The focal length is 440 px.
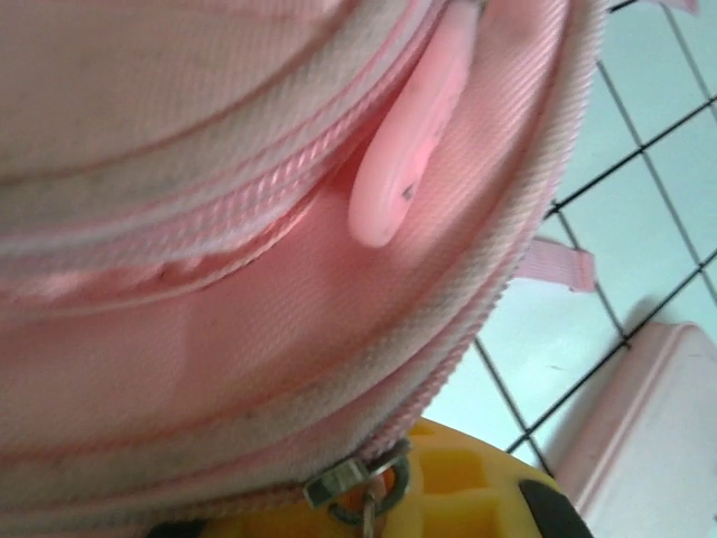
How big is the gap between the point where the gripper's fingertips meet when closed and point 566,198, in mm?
252

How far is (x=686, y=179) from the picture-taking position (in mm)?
335

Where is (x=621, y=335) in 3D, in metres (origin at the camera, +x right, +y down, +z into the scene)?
(0.176, 0.042, 0.291)

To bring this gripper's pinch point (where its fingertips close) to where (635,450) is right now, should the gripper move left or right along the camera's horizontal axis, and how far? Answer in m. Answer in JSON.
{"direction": "right", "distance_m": 0.158}

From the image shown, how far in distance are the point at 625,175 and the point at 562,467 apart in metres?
0.204

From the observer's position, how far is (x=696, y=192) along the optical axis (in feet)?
1.108

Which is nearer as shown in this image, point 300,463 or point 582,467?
point 300,463

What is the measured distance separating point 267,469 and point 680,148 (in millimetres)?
398

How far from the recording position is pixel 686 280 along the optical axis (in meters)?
0.322

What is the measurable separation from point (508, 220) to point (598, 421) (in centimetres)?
23.6

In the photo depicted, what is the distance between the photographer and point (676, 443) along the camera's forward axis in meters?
0.260

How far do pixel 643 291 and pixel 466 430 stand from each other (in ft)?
0.554

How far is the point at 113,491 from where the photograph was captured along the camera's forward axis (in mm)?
65

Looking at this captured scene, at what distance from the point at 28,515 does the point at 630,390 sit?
11.57 inches

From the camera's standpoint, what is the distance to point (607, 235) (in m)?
0.298

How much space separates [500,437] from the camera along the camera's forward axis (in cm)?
24.9

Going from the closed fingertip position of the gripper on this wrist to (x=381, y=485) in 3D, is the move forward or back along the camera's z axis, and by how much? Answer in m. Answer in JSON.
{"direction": "back", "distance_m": 0.031}

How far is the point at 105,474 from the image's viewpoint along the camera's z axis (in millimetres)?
66

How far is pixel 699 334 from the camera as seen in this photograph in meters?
0.276

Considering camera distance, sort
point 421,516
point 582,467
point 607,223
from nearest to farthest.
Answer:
1. point 421,516
2. point 582,467
3. point 607,223

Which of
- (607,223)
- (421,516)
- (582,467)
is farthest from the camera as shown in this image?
(607,223)

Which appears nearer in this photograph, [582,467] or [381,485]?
[381,485]

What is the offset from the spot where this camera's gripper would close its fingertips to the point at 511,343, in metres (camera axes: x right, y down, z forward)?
(0.089, 0.008, 0.165)

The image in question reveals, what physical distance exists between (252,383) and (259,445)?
0.011 m

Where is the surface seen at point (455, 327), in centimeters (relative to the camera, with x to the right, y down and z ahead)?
(1.8, 1.0, 7.9)

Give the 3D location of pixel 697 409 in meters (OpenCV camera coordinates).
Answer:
(0.208, 0.084, 0.267)

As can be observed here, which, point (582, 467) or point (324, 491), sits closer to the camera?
point (324, 491)
